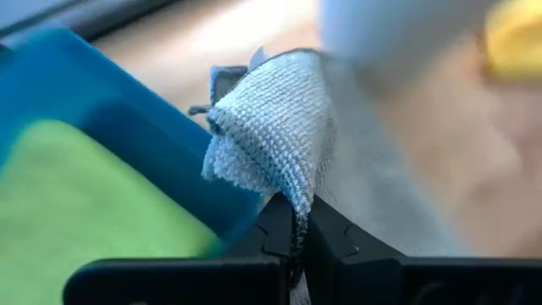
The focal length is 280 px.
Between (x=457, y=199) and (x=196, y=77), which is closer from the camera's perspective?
(x=457, y=199)

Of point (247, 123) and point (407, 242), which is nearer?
point (247, 123)

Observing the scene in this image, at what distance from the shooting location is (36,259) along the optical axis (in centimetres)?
17.3

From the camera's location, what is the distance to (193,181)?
202 millimetres

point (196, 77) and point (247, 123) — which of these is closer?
point (247, 123)

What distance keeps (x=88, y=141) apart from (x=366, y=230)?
0.680ft

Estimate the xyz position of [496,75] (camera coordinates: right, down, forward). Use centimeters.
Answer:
(18.7, -6.6, 22.7)

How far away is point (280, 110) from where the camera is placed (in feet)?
0.335

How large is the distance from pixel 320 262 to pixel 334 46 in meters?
0.214

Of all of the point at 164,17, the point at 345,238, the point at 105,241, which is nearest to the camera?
the point at 345,238

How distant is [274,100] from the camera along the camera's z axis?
10.4cm

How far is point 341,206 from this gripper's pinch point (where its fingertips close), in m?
0.098

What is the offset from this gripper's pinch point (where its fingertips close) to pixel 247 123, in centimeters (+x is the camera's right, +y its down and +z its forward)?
(-1.9, -3.0, -1.2)

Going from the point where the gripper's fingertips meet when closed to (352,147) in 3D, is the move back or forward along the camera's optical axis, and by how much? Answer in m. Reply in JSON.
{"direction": "forward", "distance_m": 0.102}

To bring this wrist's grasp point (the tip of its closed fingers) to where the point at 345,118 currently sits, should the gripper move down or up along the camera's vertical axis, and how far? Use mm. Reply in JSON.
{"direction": "up", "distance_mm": 49}

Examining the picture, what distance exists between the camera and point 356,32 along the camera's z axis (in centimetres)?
24.4

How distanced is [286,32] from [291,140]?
18.7cm

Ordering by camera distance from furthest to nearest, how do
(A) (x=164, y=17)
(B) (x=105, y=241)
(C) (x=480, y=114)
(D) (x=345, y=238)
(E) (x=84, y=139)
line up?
(A) (x=164, y=17) → (C) (x=480, y=114) → (E) (x=84, y=139) → (B) (x=105, y=241) → (D) (x=345, y=238)

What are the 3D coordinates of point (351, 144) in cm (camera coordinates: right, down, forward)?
(6.1, -0.8, 21.3)

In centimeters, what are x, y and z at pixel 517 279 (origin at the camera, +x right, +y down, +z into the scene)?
(3.2, 1.6, 3.5)

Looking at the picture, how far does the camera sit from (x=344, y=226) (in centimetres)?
7.3

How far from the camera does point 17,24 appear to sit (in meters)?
0.262

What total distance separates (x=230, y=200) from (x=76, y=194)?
0.104 metres

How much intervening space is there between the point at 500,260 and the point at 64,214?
225 millimetres

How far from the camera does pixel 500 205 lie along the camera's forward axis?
0.633 ft

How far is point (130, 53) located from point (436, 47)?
0.275 metres

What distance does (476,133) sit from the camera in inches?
8.31
